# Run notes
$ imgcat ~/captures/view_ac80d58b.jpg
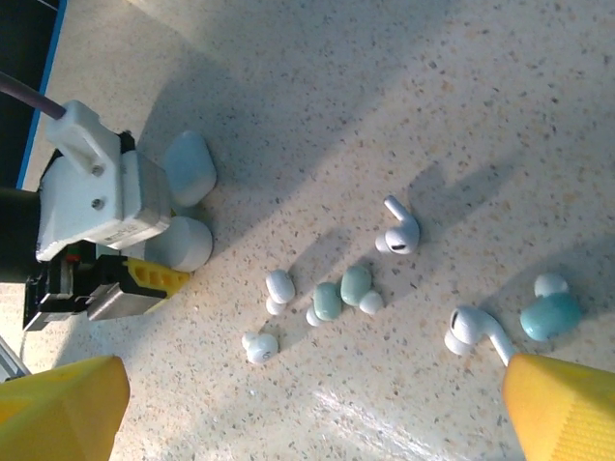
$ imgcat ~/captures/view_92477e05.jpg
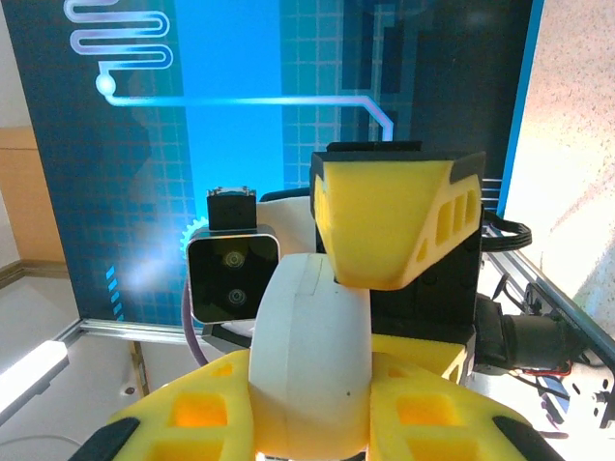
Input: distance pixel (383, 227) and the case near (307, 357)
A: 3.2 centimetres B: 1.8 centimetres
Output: A
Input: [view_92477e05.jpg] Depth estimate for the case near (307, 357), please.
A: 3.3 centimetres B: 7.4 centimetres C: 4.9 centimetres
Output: B
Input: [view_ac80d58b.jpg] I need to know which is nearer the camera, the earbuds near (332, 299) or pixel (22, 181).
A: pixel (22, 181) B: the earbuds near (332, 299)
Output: B
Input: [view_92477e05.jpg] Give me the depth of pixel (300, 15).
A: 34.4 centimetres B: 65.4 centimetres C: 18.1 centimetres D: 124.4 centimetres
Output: B
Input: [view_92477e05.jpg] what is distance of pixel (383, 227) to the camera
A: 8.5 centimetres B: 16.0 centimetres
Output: A
